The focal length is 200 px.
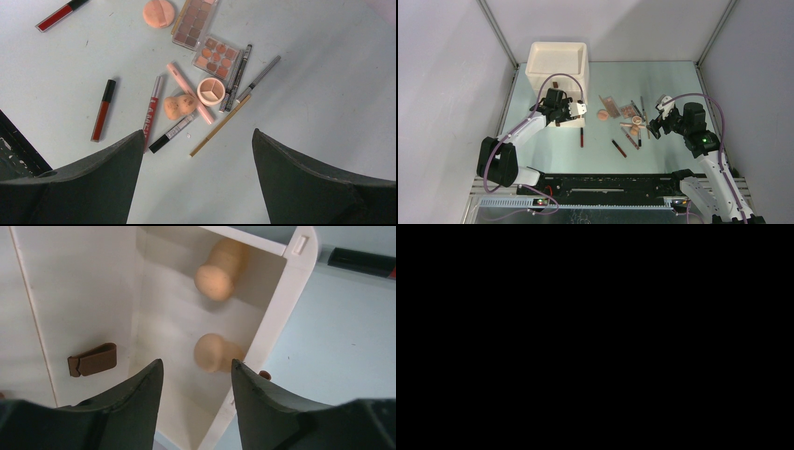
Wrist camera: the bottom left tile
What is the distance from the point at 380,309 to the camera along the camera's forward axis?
0.154 meters

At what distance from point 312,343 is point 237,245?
0.377 ft

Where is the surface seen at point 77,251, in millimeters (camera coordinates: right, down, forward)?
(-75, -54, 122)

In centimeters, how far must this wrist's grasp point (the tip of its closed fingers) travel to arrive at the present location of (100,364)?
8.4

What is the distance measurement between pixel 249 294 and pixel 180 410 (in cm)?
18.8

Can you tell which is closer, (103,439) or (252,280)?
(103,439)

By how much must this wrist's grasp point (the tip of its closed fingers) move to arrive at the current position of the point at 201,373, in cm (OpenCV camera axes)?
(0.5, 2.9, 11.9)

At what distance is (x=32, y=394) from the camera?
0.140 meters

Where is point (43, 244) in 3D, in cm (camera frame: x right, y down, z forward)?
(-8.3, -5.0, 10.6)

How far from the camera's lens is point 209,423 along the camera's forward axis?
0.279 metres

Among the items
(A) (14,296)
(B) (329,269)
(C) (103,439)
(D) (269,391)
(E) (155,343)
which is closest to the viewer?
(C) (103,439)

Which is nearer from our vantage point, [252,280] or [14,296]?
[14,296]

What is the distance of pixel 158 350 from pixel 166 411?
3.40 inches

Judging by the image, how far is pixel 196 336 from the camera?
25.3 centimetres

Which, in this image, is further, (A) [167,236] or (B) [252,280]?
(A) [167,236]

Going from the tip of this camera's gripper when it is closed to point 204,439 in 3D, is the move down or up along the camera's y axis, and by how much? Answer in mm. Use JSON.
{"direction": "down", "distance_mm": 89}

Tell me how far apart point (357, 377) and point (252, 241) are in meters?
0.161

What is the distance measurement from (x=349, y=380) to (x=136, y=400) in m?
0.196

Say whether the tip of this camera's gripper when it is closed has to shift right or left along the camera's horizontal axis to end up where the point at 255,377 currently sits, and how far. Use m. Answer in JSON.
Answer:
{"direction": "right", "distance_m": 0.030}

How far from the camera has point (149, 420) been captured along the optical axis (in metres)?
0.106

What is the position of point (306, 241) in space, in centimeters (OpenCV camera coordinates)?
(5.4, -4.9, 10.0)

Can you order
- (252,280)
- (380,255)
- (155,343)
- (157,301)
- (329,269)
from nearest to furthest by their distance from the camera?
(380,255) < (329,269) < (252,280) < (157,301) < (155,343)

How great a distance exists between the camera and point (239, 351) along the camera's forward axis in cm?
23.0

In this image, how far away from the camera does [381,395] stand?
177 mm

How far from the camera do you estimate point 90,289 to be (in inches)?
5.54

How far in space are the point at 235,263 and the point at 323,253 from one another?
0.070 meters

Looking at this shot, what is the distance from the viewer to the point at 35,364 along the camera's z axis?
0.431 feet
